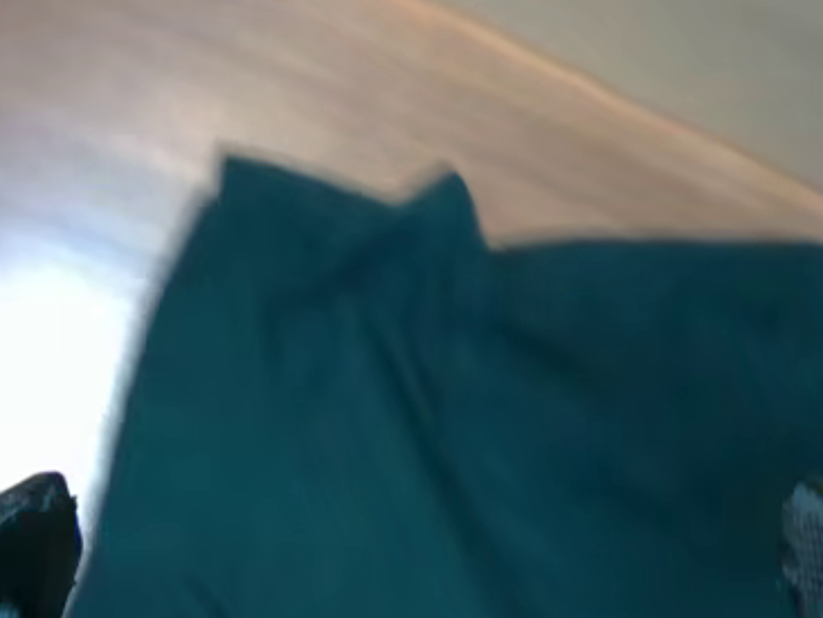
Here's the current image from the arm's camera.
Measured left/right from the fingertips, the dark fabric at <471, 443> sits 1.8 centimeters to the right.
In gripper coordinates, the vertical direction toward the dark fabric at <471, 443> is down.
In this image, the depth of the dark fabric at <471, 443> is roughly 36.6 centimeters.
